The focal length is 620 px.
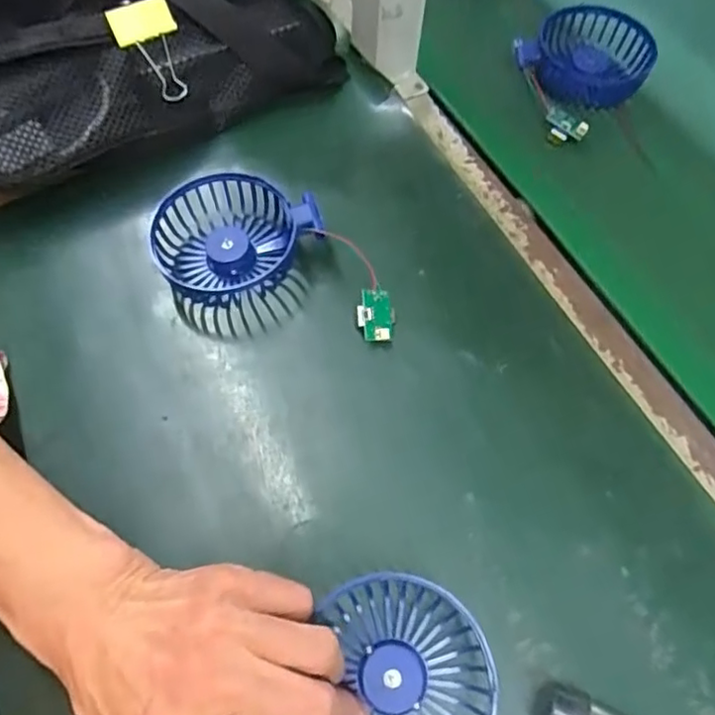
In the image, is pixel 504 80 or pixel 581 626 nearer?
pixel 581 626

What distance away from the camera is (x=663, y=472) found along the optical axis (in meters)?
0.34

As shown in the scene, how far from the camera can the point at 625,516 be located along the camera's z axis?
331 mm

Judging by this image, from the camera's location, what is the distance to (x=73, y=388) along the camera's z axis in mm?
362

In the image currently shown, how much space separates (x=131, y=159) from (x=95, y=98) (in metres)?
0.04

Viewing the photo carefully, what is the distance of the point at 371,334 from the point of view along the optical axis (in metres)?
0.37

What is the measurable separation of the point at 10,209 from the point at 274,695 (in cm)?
34.8

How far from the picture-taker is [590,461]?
34.3 cm

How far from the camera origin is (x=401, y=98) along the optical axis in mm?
456

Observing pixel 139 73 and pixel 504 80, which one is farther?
pixel 504 80

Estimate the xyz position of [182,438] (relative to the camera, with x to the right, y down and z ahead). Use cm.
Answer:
(-9.9, 4.6, 35.0)

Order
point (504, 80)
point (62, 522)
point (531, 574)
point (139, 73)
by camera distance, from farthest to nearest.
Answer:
point (504, 80)
point (139, 73)
point (531, 574)
point (62, 522)

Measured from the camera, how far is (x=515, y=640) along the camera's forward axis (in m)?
0.31

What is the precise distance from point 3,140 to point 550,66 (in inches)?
15.29

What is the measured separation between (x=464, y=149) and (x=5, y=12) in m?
0.33

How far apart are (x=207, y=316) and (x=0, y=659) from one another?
208mm

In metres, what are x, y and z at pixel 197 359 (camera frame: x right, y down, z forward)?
(-0.097, 0.002, 0.375)

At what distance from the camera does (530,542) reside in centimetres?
32.6

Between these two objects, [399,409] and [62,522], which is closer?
[62,522]

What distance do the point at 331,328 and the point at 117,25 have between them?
24.1cm

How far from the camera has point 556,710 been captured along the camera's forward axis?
0.28 meters

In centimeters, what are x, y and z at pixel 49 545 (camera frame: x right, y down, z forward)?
(-14.0, 8.5, 28.0)

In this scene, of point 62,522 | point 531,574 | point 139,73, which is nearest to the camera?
point 62,522
